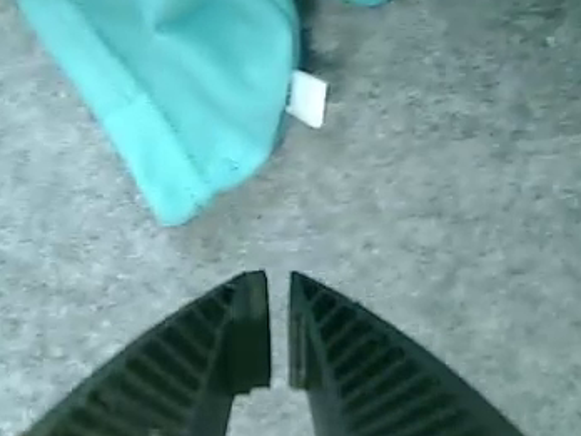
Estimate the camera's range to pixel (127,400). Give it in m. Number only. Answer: 0.102
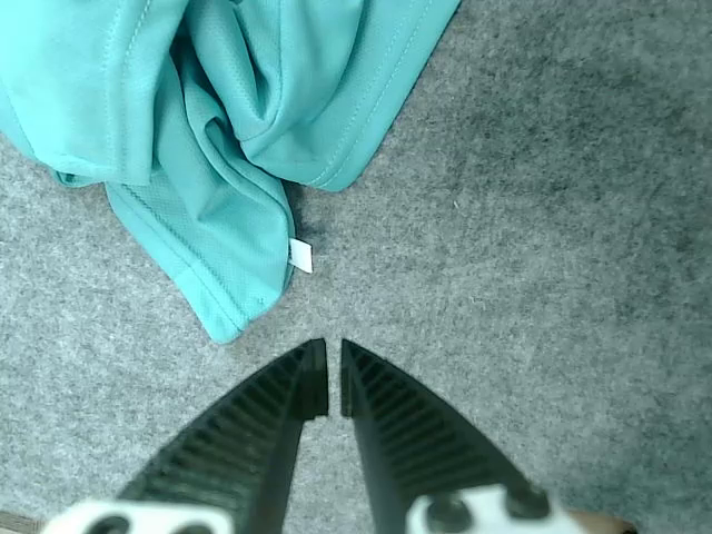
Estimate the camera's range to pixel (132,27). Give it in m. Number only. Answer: 0.156
